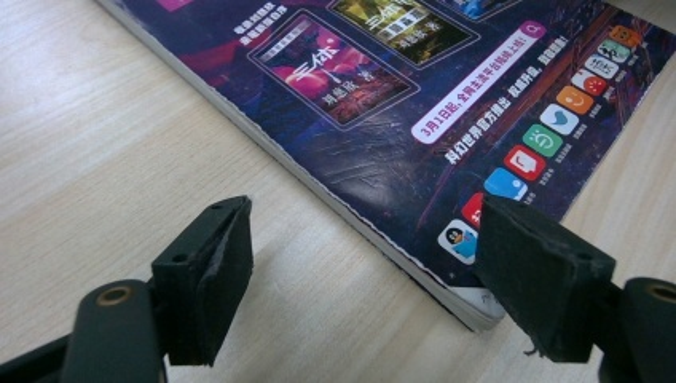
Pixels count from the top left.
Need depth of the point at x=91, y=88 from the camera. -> Approximately 14.4cm.
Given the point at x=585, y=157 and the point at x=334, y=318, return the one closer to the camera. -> The point at x=334, y=318.
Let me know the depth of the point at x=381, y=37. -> Approximately 15.7cm.
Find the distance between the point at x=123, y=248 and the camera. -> Approximately 11.3cm.
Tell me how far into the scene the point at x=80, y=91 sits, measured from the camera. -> Approximately 14.3cm.
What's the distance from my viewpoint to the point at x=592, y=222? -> Approximately 12.5cm.
